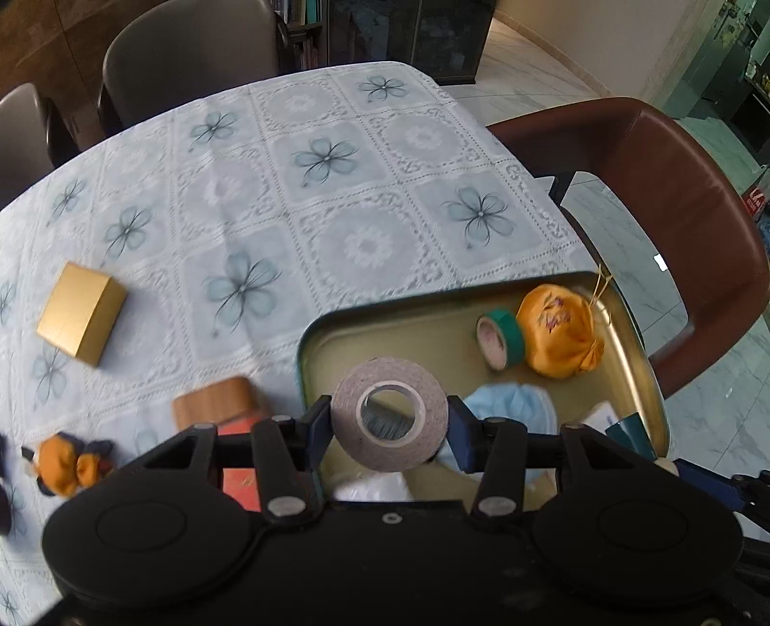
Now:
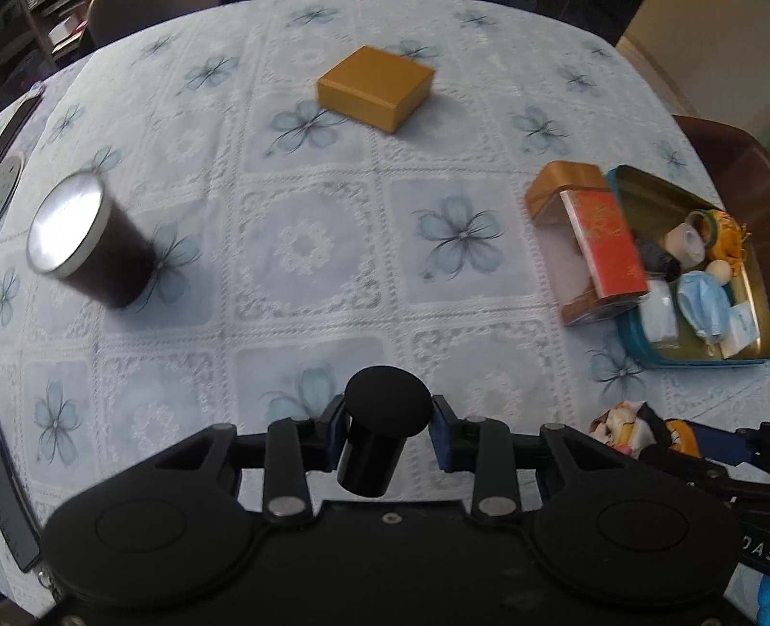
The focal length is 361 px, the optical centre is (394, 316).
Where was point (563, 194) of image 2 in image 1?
hidden
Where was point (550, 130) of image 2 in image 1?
[254, 280]
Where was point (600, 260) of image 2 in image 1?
hidden
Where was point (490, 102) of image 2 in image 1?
[186, 272]
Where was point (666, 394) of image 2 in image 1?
hidden
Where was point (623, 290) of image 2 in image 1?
hidden
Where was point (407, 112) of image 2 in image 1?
[103, 336]
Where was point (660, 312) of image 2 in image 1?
hidden
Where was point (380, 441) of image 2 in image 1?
moved
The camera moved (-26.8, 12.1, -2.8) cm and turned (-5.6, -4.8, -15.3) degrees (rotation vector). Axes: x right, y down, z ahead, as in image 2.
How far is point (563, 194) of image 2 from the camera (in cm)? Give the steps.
In image 1: hidden, so can't triangulate
Depth by eye ≈ 24.6 cm
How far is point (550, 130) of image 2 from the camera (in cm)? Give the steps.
In image 1: (254, 280)
Lens distortion: too large to triangulate
Depth by eye ≈ 35.0 cm
